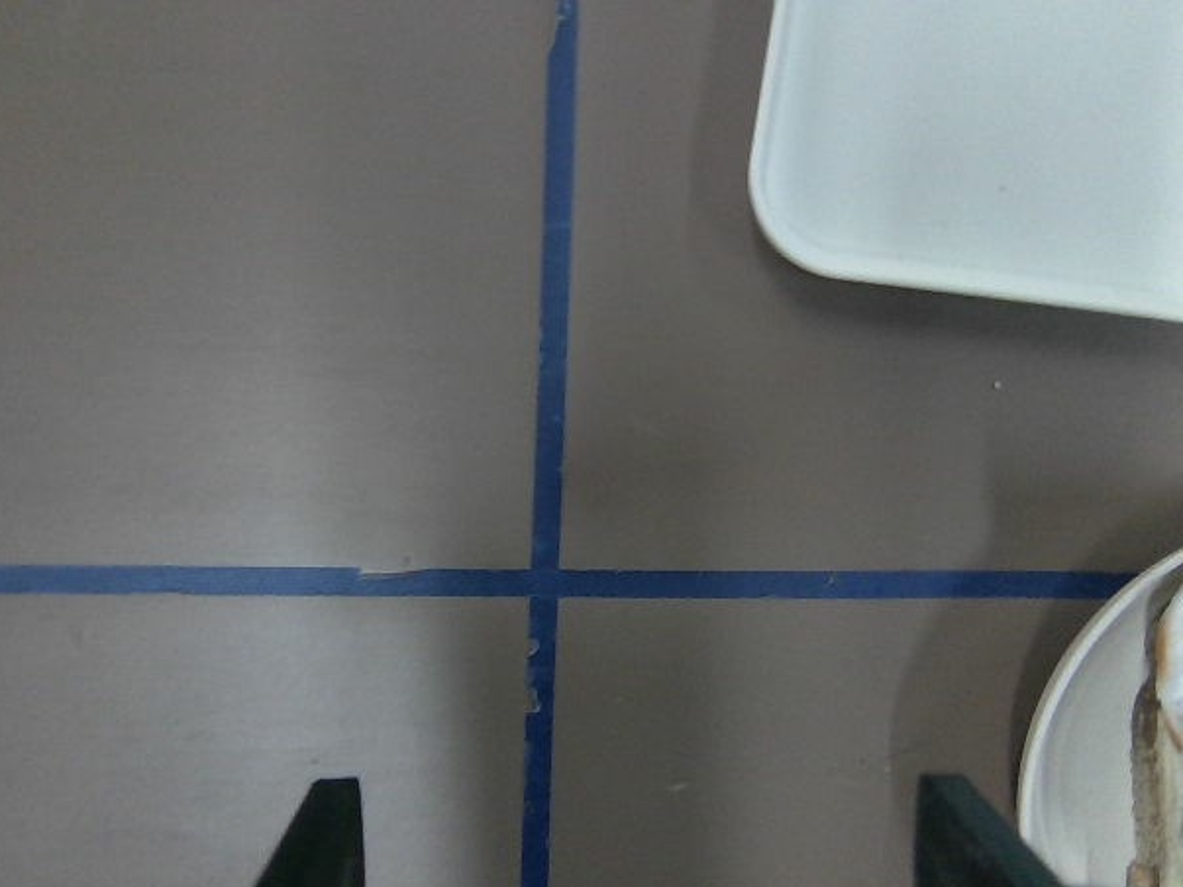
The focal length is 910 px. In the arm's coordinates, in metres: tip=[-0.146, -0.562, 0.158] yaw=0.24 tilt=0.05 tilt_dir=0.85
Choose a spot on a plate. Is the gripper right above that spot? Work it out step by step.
Plate: at (972, 148)
Spot straight below the gripper: (582, 599)
Error right in the picture ~ 0.133 m
Error up in the picture ~ 0.151 m
Picture right, in the arm's axes = (cos(yaw), sin(yaw)) = (cos(0.24), sin(0.24)) = (0.971, 0.238)
Picture up, in the arm's axes = (-sin(yaw), cos(yaw)) = (-0.238, 0.971)
Move = error right * picture right + error up * picture up = 0.133 * (0.971, 0.238) + 0.151 * (-0.238, 0.971) = (0.093, 0.178) m
Goal = tip + move = (-0.146, -0.562) + (0.093, 0.178) = (-0.053, -0.384) m
Distance to move = sqrt(0.093**2 + 0.178**2) = 0.201 m
Lined up (within 0.02 m)? 0.201 >= 0.02, so no
